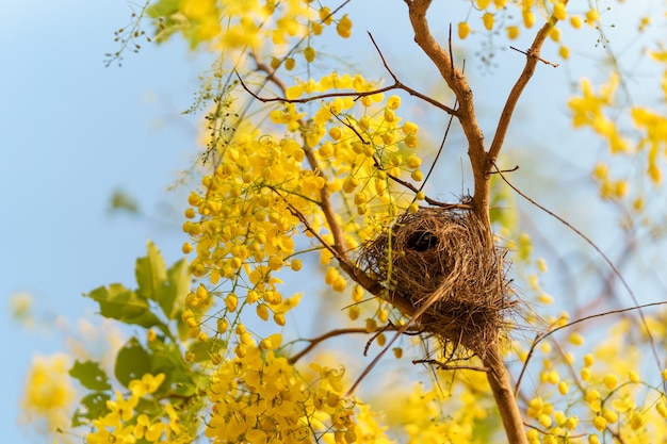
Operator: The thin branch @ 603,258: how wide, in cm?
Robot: 0.3cm.
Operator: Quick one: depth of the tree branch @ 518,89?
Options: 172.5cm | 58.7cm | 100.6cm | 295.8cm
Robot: 100.6cm
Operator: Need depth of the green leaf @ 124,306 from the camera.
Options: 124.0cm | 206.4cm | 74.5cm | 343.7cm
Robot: 124.0cm
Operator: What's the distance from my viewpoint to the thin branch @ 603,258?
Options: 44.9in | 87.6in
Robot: 44.9in
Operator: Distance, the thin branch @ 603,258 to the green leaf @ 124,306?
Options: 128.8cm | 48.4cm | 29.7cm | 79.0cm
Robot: 48.4cm
